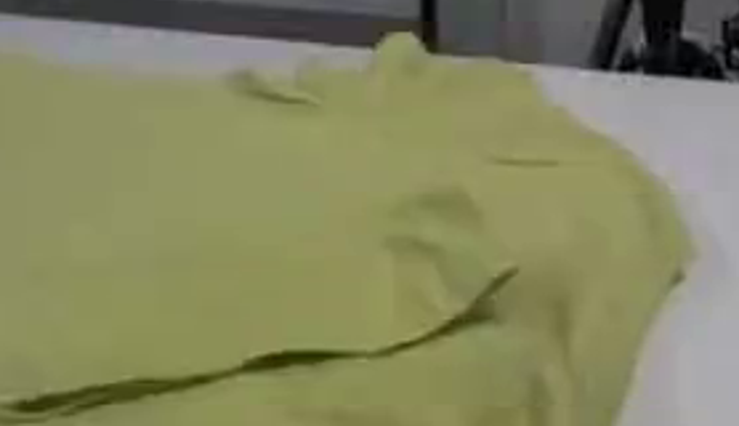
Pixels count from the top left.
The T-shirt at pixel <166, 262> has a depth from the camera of 35 cm.
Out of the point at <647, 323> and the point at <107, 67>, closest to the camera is the point at <647, 323>.
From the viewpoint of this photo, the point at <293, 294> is 33 cm away.
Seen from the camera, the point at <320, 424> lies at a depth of 26 cm.
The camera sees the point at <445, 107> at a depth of 50 cm.
